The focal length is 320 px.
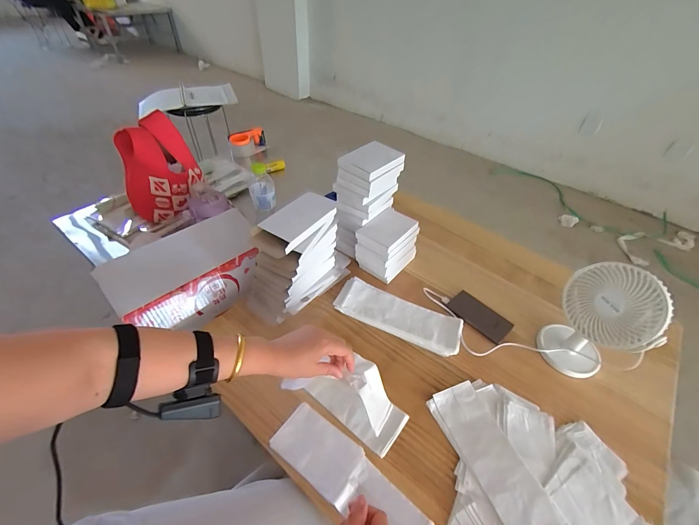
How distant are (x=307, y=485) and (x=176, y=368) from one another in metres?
0.266

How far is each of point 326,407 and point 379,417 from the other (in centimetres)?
10.2

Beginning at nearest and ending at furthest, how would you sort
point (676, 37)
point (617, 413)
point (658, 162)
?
1. point (617, 413)
2. point (676, 37)
3. point (658, 162)

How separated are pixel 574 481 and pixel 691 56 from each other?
2083 mm

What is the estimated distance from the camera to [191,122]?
1.904 metres

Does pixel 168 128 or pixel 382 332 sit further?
pixel 168 128

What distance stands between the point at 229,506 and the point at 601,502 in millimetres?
532

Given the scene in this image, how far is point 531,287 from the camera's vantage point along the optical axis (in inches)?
30.06

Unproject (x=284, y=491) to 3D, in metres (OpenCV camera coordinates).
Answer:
(-0.095, 0.333, 0.470)

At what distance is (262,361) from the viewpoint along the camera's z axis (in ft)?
1.492

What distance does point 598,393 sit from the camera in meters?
0.596

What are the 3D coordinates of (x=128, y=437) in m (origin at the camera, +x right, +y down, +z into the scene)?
(-0.679, 0.536, 0.991)

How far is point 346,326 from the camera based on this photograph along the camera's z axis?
67.7cm

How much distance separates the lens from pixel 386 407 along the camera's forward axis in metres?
0.537

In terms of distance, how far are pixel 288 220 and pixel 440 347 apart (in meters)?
0.391

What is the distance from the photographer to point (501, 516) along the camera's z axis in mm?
450

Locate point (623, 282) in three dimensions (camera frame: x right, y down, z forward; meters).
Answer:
(0.450, 0.033, 0.530)

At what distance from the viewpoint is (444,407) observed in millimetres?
562

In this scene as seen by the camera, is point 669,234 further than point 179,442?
Yes

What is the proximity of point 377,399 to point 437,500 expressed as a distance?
161 millimetres

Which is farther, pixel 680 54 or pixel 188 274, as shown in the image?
pixel 680 54

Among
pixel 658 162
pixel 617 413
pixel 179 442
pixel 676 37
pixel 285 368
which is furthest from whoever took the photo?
pixel 658 162

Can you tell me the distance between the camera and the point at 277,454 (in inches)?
19.72
